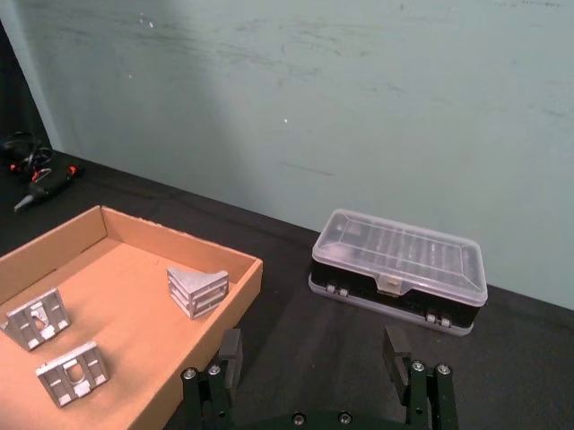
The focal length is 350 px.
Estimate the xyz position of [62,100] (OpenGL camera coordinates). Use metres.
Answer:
(-0.605, 0.311, -0.945)

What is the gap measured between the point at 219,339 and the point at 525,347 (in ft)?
0.89

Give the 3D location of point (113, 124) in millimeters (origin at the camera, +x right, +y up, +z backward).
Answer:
(-444, 236, -902)

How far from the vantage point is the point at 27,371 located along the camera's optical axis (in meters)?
0.26

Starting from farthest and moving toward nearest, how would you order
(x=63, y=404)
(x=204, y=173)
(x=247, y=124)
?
1. (x=204, y=173)
2. (x=247, y=124)
3. (x=63, y=404)

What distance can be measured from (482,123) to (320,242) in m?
0.37

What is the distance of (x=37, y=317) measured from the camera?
0.28 m

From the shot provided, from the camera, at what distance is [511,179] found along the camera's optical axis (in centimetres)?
56.0

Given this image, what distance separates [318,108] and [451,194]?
280 millimetres

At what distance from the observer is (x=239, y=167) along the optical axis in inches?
31.06

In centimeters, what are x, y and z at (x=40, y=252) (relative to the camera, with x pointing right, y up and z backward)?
(-23.1, -3.4, -32.9)

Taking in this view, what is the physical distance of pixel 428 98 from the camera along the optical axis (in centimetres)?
55.8

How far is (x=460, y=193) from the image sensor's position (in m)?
0.61

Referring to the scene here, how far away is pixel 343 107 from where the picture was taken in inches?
24.57

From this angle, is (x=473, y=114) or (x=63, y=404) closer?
(x=63, y=404)

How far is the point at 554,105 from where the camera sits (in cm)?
49.1

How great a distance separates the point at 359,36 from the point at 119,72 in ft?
1.84

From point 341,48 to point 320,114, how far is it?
11.6cm

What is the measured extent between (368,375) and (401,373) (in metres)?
0.16

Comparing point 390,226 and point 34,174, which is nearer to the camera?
point 390,226

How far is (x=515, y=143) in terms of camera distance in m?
0.53

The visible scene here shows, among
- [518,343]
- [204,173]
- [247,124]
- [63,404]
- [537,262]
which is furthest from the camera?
[204,173]

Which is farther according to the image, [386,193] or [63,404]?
[386,193]
